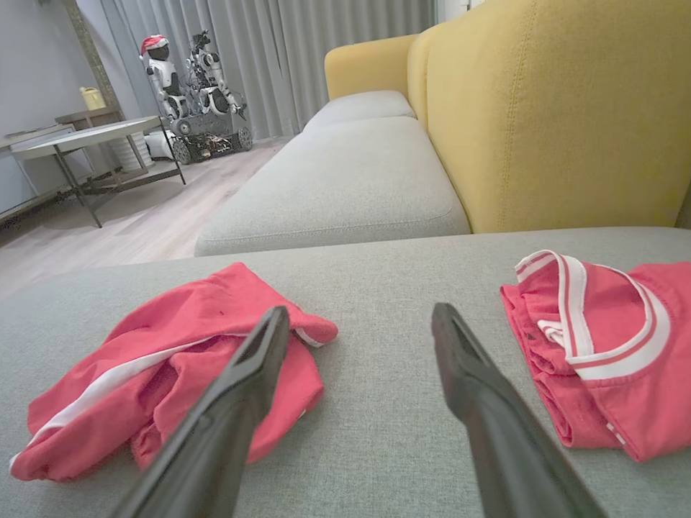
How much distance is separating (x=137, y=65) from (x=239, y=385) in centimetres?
450.1

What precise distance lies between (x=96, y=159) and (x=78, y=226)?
4.278ft

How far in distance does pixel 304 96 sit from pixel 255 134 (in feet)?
2.151

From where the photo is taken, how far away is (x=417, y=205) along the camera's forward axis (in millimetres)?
683

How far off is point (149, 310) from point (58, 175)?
2.870 m

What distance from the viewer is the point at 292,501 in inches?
8.17

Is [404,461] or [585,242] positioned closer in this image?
[404,461]

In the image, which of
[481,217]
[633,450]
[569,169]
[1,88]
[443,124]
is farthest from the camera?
[1,88]

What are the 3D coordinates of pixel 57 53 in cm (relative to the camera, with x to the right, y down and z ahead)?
(-228.6, -163.2, 289.4)

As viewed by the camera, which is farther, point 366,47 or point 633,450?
point 366,47

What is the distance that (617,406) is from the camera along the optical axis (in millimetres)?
201

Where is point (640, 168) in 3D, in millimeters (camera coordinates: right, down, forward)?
(428, -132, 504)

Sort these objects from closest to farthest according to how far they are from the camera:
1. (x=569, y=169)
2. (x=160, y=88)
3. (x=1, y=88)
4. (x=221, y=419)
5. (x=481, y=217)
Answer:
(x=221, y=419)
(x=569, y=169)
(x=481, y=217)
(x=1, y=88)
(x=160, y=88)

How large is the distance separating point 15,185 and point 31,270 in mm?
867

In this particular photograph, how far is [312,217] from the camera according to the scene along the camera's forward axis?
2.290 ft

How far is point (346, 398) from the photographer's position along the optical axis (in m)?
0.261

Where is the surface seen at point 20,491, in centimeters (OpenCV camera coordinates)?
(-24.0, 17.1, 24.2)

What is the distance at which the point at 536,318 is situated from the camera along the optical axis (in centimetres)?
27.5

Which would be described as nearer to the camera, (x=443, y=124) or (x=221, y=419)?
(x=221, y=419)

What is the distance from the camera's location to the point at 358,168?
0.872 metres

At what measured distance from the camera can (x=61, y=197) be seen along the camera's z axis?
8.892 ft

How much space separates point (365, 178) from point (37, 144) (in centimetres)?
217.6

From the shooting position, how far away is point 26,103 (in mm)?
2604
